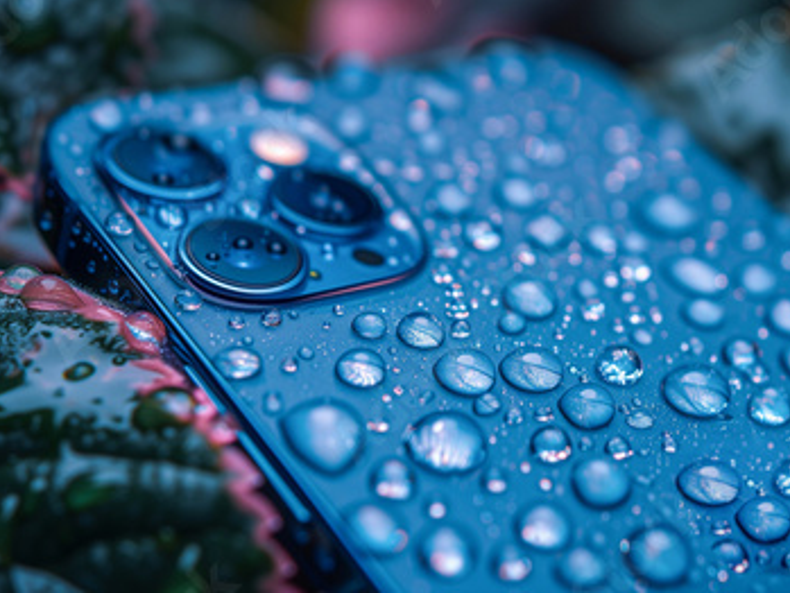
Question: Depth comparison between the spot at <605, 501> and the camera lens at <164, 164>: which is farther?
A. the camera lens at <164, 164>
B. the spot at <605, 501>
Answer: A

Question: Depth comparison between the water droplet at <447, 442> and the spot at <462, 136>: which is farther?
A. the spot at <462, 136>
B. the water droplet at <447, 442>
Answer: A

Question: What's the camera depth reading for the spot at <578, 243>?
A. 0.161 m
B. 0.297 m
Answer: A

Question: Find the distance between the spot at <417, 304> and the camera.
A. 0.238 m
B. 0.142 m
C. 0.084 m
D. 0.400 m
Answer: B

Question: I'm wondering how far the water droplet at <447, 442> is from the camera lens at <164, 164>.
A. 0.051 m
B. 0.219 m
C. 0.450 m
D. 0.106 m
Answer: A

